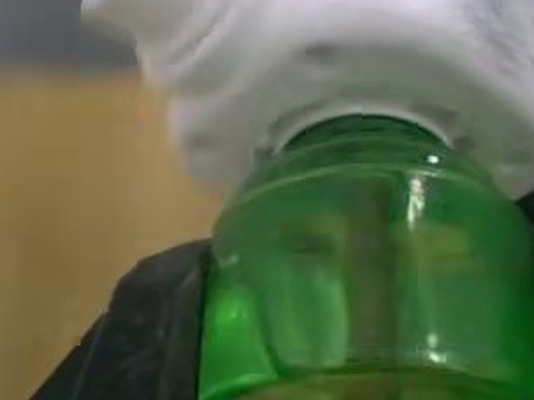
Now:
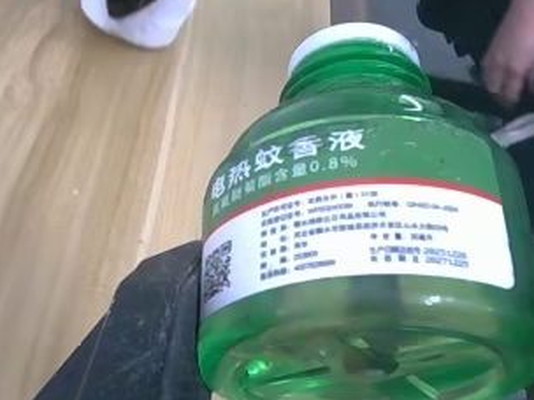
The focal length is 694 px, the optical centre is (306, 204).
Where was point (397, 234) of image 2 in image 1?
moved
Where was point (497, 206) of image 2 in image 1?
moved
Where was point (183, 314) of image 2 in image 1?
on the gripper
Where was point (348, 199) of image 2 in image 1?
moved
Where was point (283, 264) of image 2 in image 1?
moved
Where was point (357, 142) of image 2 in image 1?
moved
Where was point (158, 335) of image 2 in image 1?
on the gripper
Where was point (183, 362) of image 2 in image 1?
on the gripper
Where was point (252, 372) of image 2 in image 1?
on the gripper
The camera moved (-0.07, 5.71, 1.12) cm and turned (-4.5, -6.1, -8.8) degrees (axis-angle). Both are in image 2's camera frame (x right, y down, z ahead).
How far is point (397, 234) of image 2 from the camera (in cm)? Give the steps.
In image 1: it moved, so can't triangulate
Depth by eye ≈ 7.2 cm
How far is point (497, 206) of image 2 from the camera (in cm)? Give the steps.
In image 1: it moved, so can't triangulate
Depth by eye ≈ 7.8 cm
